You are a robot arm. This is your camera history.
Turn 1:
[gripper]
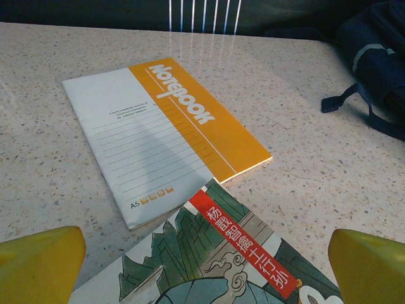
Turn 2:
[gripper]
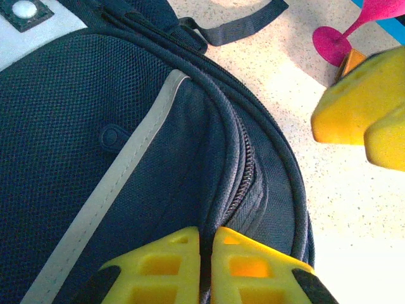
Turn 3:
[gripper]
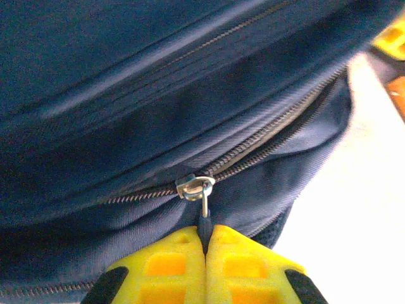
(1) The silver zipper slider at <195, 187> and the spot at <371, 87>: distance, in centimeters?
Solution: About 35.3 centimeters
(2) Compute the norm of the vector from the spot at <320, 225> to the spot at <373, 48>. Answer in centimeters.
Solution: About 17.7 centimeters
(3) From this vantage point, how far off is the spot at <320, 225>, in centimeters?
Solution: About 25.6 centimeters
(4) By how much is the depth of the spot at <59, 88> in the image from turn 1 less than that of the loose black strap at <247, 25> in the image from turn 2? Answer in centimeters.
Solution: 6.4 centimeters
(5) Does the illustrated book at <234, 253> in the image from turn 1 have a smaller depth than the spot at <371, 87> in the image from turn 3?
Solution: Yes
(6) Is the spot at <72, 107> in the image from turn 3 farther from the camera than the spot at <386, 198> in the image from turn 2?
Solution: No
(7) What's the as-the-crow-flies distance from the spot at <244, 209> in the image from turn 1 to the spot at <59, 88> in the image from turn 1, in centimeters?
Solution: About 24.1 centimeters
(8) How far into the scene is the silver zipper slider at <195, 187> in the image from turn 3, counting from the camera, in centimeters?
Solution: About 10.1 centimeters
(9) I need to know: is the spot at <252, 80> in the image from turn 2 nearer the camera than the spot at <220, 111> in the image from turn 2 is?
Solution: No
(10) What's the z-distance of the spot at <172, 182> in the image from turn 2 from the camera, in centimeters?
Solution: About 10.6 centimeters
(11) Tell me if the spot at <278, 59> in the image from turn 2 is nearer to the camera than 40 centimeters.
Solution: Yes
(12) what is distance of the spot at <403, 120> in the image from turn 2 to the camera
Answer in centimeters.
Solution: About 8.2 centimeters
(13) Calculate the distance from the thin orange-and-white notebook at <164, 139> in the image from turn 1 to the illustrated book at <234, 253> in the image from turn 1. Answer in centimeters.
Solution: About 12.1 centimeters
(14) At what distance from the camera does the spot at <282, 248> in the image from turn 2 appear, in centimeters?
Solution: About 10.3 centimeters
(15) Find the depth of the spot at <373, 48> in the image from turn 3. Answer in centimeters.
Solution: About 14.7 centimeters
